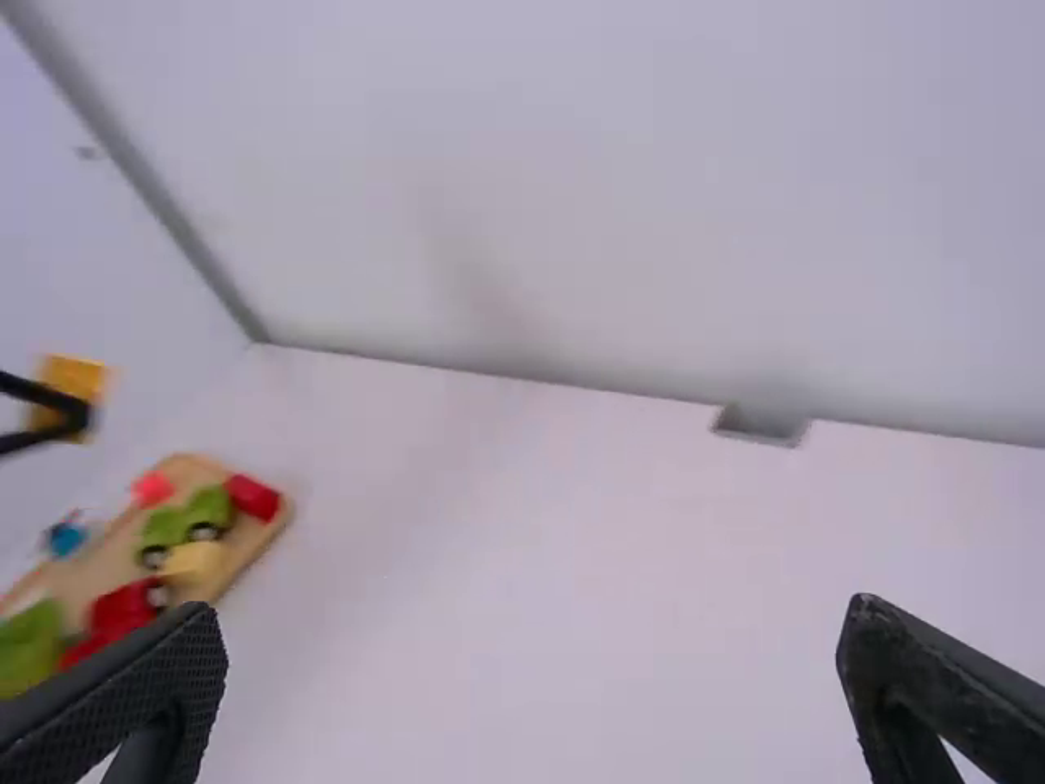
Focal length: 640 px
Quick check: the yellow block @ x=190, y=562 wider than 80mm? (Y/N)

N

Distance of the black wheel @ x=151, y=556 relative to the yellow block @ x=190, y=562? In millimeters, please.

About 58mm

